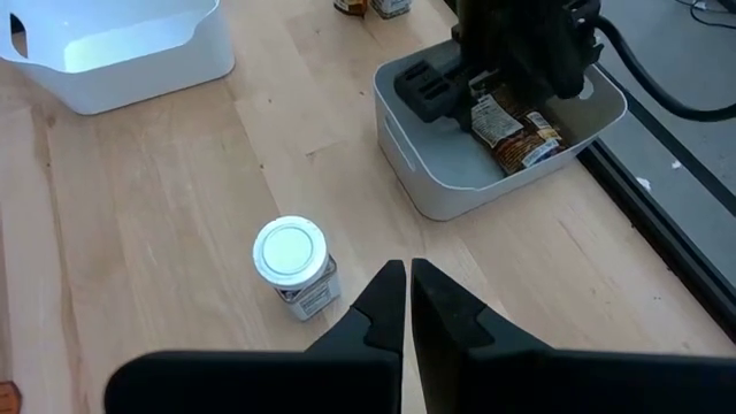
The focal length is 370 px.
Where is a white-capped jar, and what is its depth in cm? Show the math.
Pixel: (292, 259)
Endpoints: (270, 284), (326, 242)
Size in the image = sqrt((326 - 270)^2 + (284 - 242)^2) = 70 px
Physical size: about 4.1 cm
Depth = focal length * physical size / size in the image = 370 * 4.1 / 70 = 21.7 cm
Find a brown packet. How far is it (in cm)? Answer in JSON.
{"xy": [512, 127], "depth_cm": 36.0}
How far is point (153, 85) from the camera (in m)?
0.390
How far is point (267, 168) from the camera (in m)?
0.372
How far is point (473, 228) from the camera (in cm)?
34.9
